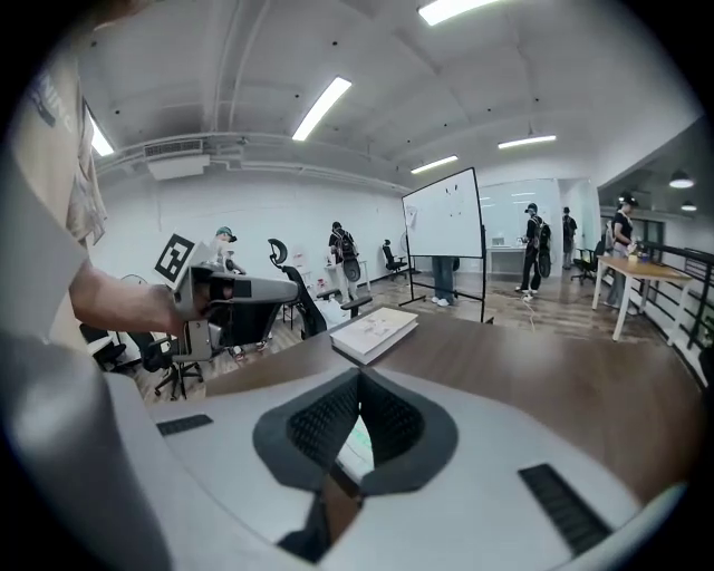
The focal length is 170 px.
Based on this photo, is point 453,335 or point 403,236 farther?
point 403,236

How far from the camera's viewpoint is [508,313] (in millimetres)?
1851

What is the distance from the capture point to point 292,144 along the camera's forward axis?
2.709m

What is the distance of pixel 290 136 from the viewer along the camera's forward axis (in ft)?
6.757

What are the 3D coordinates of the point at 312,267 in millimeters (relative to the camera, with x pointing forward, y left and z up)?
(3624, 1053, 442)

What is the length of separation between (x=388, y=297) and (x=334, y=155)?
361.6 cm

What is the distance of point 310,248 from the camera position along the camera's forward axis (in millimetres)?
3585

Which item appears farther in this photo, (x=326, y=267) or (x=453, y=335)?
(x=326, y=267)

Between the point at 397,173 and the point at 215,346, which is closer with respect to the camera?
the point at 215,346

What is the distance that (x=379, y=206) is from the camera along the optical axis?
4.878m

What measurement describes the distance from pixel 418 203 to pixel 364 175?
276.9cm

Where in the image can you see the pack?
(355,446)

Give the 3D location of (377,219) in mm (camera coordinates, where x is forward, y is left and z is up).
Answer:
(4836, -510, 2043)

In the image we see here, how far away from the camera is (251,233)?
2.827 meters

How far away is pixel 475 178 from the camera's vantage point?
50.19 inches

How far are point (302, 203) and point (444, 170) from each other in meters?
4.170

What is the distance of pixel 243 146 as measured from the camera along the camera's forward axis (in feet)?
7.014

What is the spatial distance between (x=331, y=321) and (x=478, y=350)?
3.596ft
